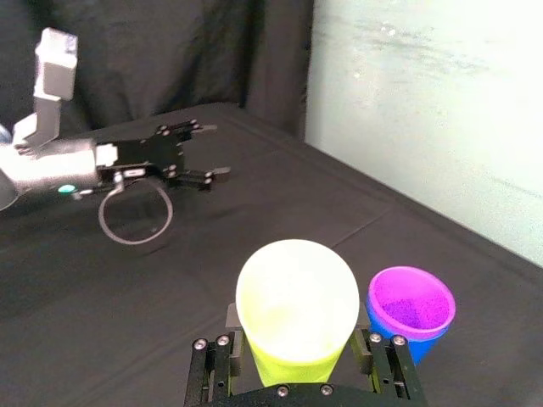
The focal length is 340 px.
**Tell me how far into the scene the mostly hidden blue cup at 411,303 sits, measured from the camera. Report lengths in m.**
about 0.308 meters

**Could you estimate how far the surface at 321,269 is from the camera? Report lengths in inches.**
about 6.7 inches

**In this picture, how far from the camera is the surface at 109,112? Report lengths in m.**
about 0.786 meters

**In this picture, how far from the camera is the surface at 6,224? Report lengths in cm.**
about 48.5 centimeters

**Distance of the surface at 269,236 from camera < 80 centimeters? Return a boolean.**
true

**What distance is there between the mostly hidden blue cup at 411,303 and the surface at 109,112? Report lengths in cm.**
about 77.2 centimeters

